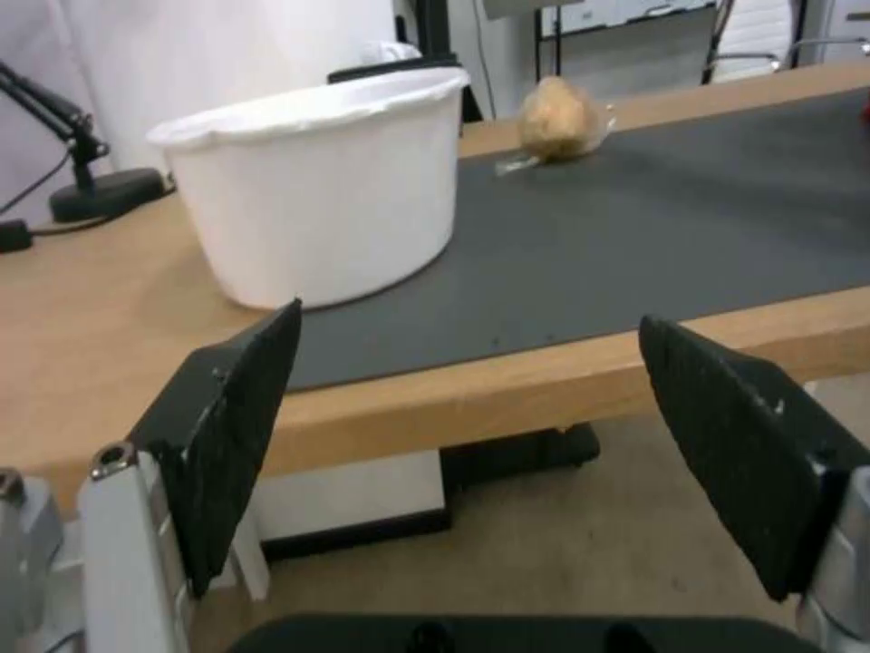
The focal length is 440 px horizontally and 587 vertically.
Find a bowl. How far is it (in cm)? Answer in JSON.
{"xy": [317, 190], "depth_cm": 24.8}
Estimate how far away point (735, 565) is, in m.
0.997
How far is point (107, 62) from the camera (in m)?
0.749
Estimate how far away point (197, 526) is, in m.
0.078
